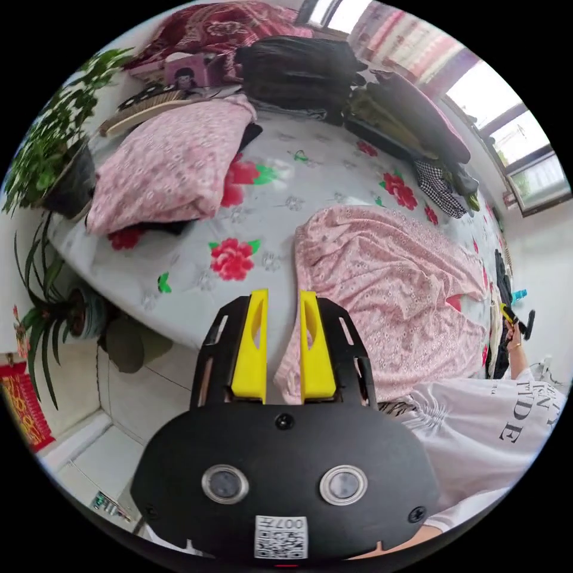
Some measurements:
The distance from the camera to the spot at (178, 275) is 255 mm.
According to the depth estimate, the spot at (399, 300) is 335 mm from the camera.
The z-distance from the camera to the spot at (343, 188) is 348 mm.
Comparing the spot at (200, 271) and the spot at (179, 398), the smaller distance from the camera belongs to the spot at (200, 271).
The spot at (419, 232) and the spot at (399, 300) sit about 246 mm from each other.
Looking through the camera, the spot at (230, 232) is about 285 mm away.
